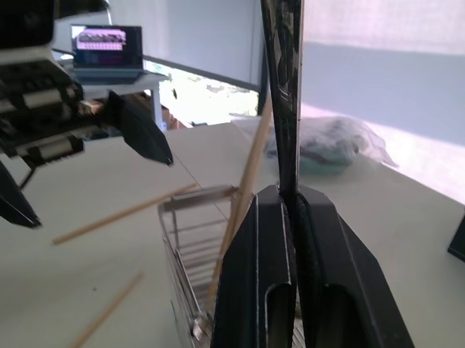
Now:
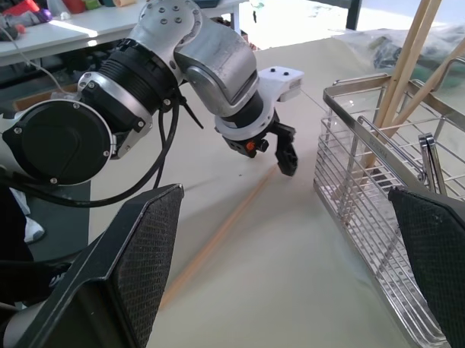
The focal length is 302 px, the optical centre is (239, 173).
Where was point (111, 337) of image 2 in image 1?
on the gripper
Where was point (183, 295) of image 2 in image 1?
out of view
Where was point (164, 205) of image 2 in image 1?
on the gripper
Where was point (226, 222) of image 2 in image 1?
out of view
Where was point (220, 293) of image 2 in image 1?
out of view
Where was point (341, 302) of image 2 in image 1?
out of view
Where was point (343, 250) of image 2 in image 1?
out of view
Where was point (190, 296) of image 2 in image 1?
out of view
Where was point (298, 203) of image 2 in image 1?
[155, 327]
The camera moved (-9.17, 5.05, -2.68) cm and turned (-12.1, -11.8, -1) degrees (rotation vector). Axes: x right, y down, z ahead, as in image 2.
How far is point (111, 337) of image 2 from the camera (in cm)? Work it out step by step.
Same point in image 1: it moves with the camera, so can't triangulate
Depth by eye ≈ 6.1 cm
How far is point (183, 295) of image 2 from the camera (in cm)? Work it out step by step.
Same point in image 1: out of view, so can't triangulate
Depth by eye ≈ 28.2 cm
